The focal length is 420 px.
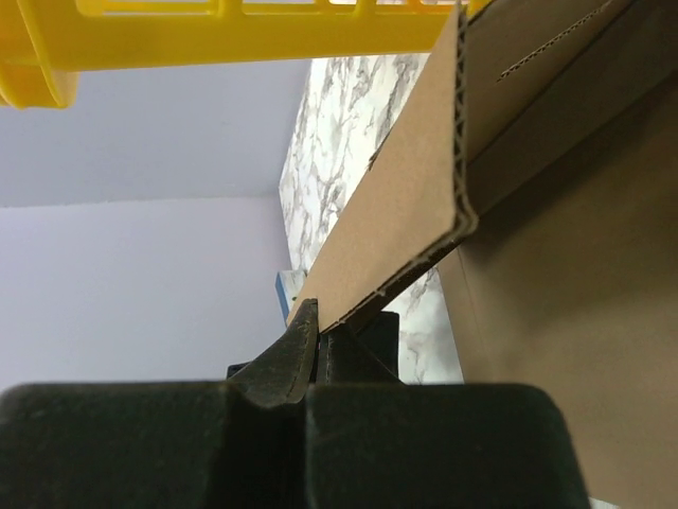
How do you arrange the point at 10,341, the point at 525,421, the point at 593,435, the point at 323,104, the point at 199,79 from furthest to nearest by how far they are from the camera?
the point at 10,341, the point at 199,79, the point at 323,104, the point at 593,435, the point at 525,421

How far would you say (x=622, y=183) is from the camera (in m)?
0.181

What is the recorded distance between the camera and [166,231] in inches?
32.17

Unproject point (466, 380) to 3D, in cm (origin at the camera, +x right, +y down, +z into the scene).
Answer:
(9.1, 9.0, 30.1)

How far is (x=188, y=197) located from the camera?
33.94 inches

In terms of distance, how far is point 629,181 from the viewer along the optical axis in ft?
0.585

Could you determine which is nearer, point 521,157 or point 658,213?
point 658,213

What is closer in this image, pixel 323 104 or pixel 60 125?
pixel 323 104

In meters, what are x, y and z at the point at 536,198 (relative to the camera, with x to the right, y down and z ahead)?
(0.107, -0.032, 0.228)

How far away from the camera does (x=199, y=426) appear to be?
0.033 metres

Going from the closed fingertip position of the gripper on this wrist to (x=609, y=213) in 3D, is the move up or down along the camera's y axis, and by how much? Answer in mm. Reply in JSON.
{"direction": "up", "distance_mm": 39}

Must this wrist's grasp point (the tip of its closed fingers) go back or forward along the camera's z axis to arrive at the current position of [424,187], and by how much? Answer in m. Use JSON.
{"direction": "back", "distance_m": 0.086}

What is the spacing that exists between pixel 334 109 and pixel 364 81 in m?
0.102

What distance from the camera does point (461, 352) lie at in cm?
30.6

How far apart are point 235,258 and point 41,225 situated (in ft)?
1.160

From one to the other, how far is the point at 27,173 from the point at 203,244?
1.024 feet

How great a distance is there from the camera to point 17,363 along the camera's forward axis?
2.140ft

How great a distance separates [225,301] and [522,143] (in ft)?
2.186

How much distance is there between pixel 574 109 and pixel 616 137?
0.023 m

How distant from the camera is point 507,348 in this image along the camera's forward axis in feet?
0.846

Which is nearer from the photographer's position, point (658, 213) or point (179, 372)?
point (658, 213)

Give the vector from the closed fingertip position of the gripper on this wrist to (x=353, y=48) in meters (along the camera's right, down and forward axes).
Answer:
(0.011, -0.103, 0.017)

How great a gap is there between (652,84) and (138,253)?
80.3 cm

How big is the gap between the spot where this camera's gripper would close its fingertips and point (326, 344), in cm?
4.6

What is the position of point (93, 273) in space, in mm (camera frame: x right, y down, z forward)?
(-448, 29, 744)

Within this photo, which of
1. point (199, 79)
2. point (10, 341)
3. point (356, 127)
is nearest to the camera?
point (356, 127)

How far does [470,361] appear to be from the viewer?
0.969ft
